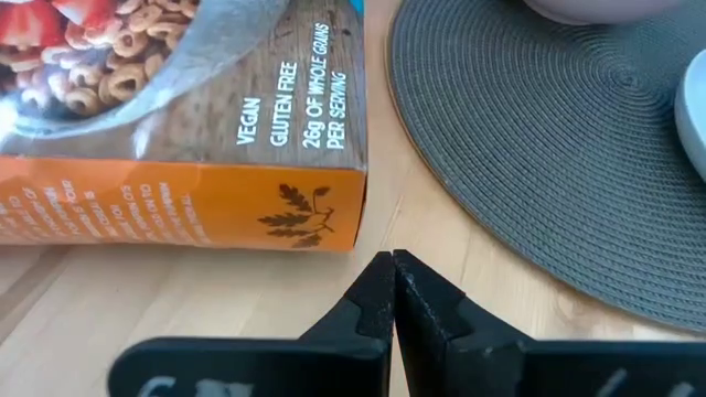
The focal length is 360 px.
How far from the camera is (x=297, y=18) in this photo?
15.9 cm

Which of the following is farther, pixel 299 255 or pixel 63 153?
pixel 299 255

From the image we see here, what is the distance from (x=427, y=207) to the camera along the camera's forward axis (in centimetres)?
21.5

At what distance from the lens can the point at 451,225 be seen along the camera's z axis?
0.211 m

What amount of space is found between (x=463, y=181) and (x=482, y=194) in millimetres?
14

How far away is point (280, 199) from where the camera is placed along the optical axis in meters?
0.131

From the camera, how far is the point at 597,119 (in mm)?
260

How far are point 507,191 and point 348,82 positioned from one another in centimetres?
13.2

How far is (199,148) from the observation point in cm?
12.4

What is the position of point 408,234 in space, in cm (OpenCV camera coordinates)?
(3.0, 1.8, 20.6)

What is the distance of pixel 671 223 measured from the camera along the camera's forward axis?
0.730ft

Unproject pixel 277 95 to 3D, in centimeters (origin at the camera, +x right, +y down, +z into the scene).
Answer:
(-3.0, -4.1, 13.7)

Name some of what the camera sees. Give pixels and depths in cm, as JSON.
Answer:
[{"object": "cereal box", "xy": [178, 122], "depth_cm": 12.8}, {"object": "placemat", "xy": [552, 145], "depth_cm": 24.4}]

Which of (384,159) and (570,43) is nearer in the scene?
(384,159)

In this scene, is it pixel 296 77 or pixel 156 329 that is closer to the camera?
pixel 296 77

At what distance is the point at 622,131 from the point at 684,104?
0.044 metres

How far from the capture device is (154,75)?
0.137m

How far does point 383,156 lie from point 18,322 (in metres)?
0.205
